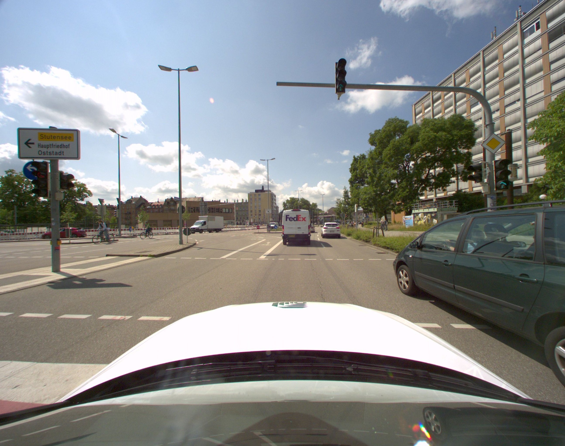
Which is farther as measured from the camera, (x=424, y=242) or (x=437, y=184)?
(x=437, y=184)

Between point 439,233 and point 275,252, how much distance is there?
860 cm

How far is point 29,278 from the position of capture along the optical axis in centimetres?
585

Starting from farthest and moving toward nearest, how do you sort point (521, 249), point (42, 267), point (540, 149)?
point (540, 149)
point (42, 267)
point (521, 249)

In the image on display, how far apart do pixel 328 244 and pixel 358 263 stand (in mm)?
7154

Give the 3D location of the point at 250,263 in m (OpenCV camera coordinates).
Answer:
(-1.39, 1.61, 8.16)

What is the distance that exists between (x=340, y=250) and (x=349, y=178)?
39033 millimetres

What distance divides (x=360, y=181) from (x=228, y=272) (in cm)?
4444

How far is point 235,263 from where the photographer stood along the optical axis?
8397 millimetres

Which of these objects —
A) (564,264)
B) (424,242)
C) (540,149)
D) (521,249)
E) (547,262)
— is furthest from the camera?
(540,149)

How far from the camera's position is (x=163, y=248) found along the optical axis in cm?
1240

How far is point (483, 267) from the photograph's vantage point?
265 cm

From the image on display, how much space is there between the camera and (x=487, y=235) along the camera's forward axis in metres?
2.98

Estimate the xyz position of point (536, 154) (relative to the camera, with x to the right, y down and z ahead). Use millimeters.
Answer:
(10238, -2704, 8655)

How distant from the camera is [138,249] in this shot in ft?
38.8

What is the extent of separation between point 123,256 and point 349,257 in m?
10.4

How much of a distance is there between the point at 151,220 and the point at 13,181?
5435 cm

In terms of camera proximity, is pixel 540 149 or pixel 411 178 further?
pixel 411 178

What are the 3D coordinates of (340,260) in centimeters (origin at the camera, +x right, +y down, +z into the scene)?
(224, 159, 872)

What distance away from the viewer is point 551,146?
24.5ft

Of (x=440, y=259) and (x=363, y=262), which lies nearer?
(x=440, y=259)

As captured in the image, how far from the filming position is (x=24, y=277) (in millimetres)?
6091

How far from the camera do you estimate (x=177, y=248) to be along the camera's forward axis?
1247 centimetres
